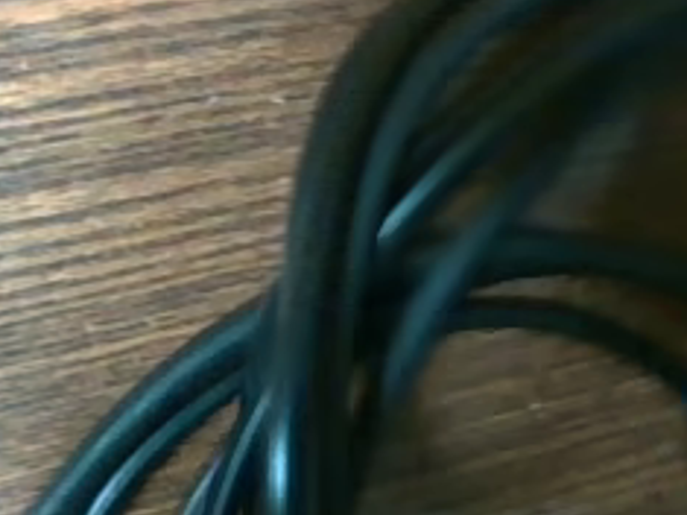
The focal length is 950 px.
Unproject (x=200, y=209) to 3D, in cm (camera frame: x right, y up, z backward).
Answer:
(-1.5, 0.5, -9.8)

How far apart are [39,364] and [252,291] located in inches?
0.90

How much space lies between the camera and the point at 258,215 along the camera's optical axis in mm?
100

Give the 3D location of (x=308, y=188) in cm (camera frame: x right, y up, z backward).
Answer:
(-0.4, 0.7, -9.7)

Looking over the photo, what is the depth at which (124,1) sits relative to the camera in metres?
0.093

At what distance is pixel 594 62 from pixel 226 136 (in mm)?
40

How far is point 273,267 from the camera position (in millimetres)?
101

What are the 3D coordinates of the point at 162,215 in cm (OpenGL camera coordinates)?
(-1.8, 0.4, -9.7)

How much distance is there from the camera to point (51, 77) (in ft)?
0.303

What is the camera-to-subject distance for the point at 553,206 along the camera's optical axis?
0.353ft

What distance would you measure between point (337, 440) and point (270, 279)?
19 millimetres

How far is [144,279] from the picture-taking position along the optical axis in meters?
0.098

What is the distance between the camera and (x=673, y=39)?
0.343 ft

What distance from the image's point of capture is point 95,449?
98mm

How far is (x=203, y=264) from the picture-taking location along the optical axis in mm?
99

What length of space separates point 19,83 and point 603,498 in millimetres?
83

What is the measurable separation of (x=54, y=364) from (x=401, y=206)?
3.9cm

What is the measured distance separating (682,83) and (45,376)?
0.255 ft
